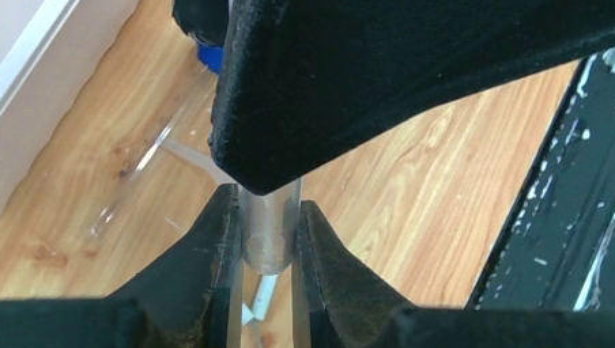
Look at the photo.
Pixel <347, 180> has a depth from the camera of 17.5 inches.
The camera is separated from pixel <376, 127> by 3.2 inches.
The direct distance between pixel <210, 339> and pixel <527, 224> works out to 16.4 inches.
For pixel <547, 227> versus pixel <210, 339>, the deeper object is pixel <547, 227>.
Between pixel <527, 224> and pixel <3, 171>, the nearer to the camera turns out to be pixel <3, 171>.
